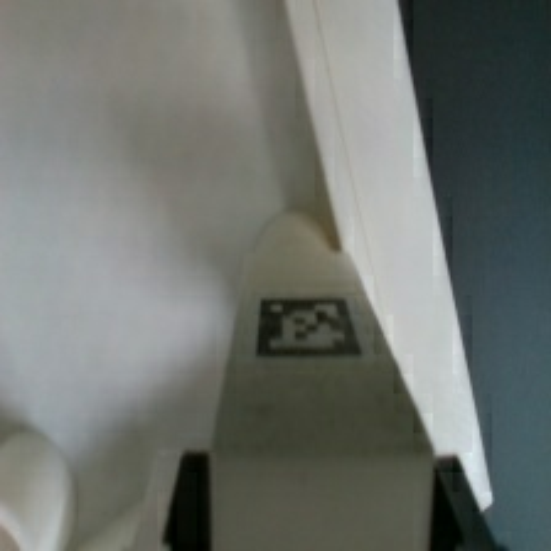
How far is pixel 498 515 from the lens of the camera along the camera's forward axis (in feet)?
0.530

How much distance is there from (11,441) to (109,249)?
5.6cm

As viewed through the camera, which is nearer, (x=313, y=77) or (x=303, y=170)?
(x=313, y=77)

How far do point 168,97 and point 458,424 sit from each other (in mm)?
112

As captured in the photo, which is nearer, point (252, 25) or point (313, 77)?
point (313, 77)

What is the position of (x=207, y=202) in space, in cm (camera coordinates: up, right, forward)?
(1.4, -2.5, 13.6)

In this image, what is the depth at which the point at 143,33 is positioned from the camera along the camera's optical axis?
12.7 cm

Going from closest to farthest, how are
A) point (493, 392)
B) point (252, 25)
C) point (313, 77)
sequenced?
point (313, 77), point (252, 25), point (493, 392)

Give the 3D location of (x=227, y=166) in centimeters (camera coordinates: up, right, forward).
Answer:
(2.1, -1.8, 13.5)

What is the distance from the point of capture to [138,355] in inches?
5.70

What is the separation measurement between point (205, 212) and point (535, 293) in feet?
0.407

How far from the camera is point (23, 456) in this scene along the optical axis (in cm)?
14.0

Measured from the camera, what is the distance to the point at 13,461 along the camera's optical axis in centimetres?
13.7

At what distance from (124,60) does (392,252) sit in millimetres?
93

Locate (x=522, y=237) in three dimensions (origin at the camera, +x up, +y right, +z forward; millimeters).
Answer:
(7, 89, 143)

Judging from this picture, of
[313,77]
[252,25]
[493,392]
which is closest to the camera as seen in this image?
[313,77]

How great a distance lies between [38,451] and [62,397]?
0.014 meters

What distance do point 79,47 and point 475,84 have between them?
13.3cm

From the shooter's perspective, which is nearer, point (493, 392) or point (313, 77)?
point (313, 77)

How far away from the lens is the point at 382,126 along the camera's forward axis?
0.355 feet

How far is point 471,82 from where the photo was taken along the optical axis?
0.440ft

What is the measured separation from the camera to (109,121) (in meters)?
0.132

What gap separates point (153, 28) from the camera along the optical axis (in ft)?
0.416
